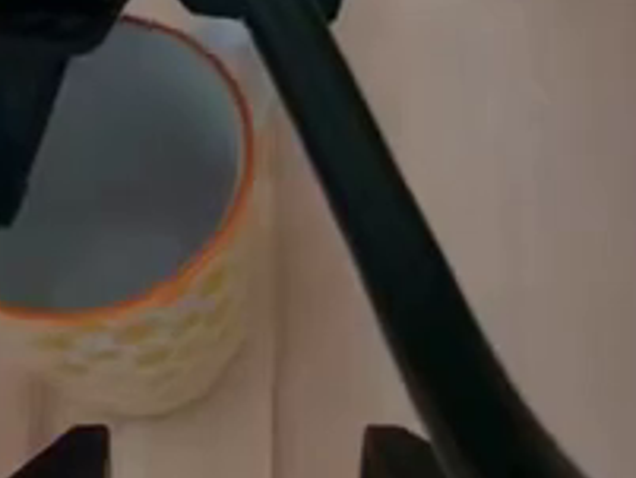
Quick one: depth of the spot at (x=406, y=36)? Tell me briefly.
About 36.9 centimeters from the camera.
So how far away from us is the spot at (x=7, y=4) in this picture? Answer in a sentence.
I'd estimate 20.6 centimeters.
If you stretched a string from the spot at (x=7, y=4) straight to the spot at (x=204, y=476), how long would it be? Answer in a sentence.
It's about 17.0 centimeters.
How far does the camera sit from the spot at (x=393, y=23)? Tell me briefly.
Estimated at 37.1 centimeters.
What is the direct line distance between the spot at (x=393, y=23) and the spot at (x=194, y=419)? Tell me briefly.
About 15.4 centimeters.
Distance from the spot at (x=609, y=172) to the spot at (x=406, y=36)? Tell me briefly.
Close to 8.2 centimeters.
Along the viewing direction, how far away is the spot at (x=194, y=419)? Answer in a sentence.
The depth is 32.6 centimeters.
